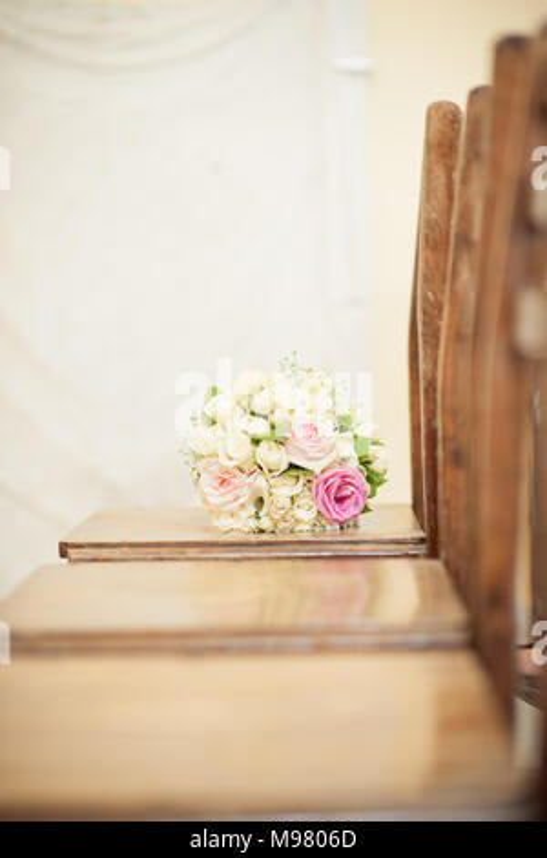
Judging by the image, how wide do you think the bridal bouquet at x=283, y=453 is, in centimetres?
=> approximately 22.5 centimetres
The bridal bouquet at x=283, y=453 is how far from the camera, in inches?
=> approximately 60.1 inches
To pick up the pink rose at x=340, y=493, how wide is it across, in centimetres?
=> approximately 6.0 centimetres
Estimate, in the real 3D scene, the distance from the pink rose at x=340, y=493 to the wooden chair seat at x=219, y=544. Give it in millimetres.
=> approximately 157 millimetres
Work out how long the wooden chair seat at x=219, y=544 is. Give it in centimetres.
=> approximately 38.9 centimetres
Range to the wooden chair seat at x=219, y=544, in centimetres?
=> approximately 144.9 centimetres
